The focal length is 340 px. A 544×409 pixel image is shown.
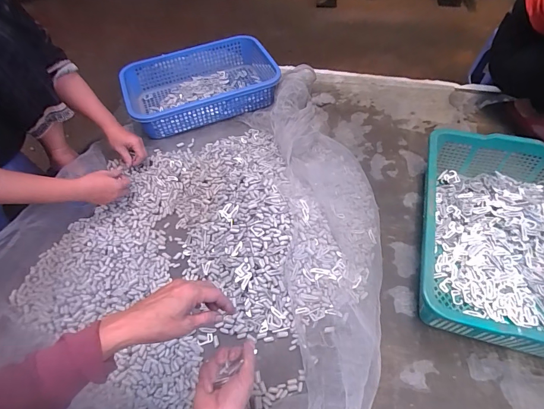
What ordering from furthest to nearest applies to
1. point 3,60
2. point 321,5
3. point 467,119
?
point 321,5 → point 467,119 → point 3,60

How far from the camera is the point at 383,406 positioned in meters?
0.576

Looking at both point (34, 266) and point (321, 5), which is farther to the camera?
point (321, 5)

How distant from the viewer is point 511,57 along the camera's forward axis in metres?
0.857

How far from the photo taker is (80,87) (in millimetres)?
811

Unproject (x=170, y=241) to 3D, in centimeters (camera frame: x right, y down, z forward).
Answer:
(-23.6, 8.5, 78.0)

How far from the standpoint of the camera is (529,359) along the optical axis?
611mm

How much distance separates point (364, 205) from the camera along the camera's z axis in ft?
2.659

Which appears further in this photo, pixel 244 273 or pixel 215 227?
pixel 215 227

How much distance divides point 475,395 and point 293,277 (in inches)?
14.63

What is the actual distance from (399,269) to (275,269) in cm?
27.6

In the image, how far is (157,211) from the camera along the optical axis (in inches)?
32.66

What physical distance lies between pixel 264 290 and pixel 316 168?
1.086ft

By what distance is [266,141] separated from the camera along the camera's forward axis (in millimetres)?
936

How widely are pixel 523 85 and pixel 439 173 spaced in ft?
1.115

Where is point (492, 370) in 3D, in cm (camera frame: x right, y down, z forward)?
(39.5, 29.8, 60.5)

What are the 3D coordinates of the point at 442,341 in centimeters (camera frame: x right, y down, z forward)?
(32.4, 26.1, 64.1)

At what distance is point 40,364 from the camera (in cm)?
35.2

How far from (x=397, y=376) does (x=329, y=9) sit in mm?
1810

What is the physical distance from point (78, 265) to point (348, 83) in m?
0.960

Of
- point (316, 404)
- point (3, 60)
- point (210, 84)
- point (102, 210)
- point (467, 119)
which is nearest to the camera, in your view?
point (316, 404)

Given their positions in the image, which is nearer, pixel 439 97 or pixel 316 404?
pixel 316 404

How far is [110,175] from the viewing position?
76.9cm
